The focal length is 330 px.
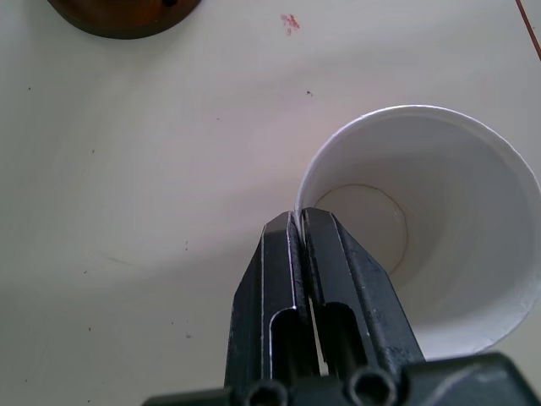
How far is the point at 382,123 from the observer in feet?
0.316

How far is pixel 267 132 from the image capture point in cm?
18.1

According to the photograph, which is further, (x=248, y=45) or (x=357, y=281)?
(x=248, y=45)

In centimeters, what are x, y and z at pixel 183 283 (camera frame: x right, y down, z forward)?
(-4.2, 4.1, 16.8)

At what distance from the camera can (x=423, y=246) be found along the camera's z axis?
141mm

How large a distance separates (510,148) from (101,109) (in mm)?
180

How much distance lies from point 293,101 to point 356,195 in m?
0.067

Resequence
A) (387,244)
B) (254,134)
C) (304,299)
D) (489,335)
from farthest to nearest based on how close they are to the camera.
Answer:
(254,134), (387,244), (489,335), (304,299)

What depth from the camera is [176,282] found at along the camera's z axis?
0.168 metres

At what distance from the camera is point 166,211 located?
17.2cm

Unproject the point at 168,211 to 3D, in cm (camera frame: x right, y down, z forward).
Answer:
(-5.1, 0.5, 17.2)

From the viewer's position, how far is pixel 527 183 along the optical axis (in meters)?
0.093

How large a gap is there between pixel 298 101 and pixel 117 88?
0.098 m

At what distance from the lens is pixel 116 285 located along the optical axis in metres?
0.166

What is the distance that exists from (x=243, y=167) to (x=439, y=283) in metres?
0.106

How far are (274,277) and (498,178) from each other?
77 mm

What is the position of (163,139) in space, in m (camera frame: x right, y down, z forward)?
(-0.055, -0.033, 0.177)

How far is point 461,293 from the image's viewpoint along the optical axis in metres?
0.108

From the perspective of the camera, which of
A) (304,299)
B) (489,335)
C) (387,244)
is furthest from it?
(387,244)

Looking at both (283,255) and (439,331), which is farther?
(439,331)

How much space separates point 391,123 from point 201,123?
0.111 m

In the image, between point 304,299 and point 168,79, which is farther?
point 168,79

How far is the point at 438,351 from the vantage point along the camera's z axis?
93mm
